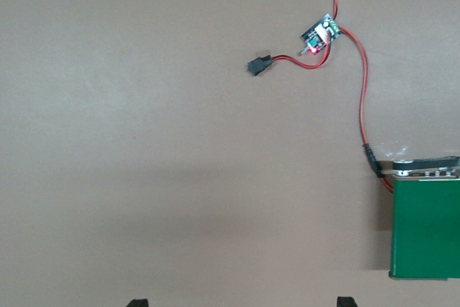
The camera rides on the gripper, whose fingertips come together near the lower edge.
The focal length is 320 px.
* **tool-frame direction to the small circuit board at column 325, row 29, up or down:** up
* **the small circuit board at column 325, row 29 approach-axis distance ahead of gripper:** 326 millimeters
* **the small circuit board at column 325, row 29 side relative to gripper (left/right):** right
